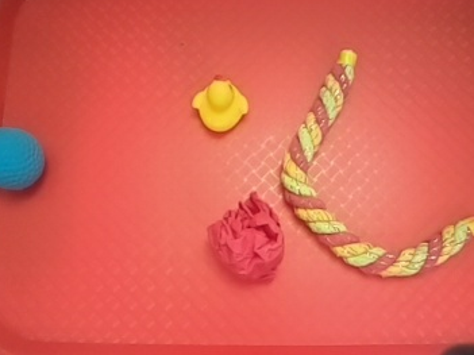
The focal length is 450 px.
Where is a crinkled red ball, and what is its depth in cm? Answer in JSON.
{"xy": [247, 239], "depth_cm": 25.8}
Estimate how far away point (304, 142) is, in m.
0.286
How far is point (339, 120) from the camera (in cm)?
29.5
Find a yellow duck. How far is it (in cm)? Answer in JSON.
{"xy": [219, 105], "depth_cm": 28.4}
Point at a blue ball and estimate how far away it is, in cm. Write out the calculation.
Location: (12, 158)
Edge pixels: (12, 128), (12, 189)
Span in pixels = 189 - 128 = 61 px
Actual span: about 3.8 cm
Depth = focal length * actual span / span in pixels = 450 * 3.8 / 61 = 28.0 cm
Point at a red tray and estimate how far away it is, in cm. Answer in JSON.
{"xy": [259, 346], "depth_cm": 28.0}
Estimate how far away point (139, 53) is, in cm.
30.2
